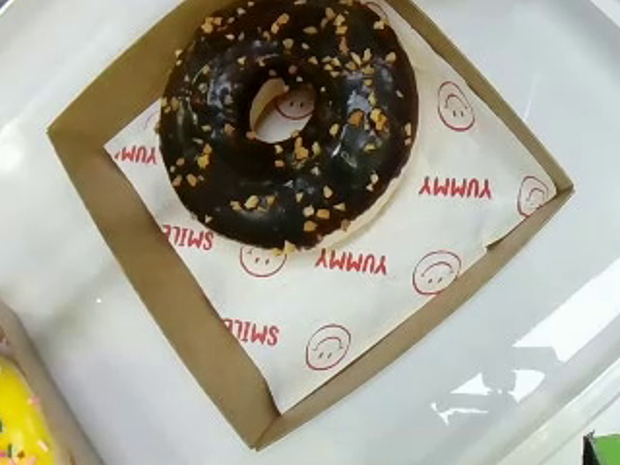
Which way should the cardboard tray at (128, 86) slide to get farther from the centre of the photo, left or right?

Left

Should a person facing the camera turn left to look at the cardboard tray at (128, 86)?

No

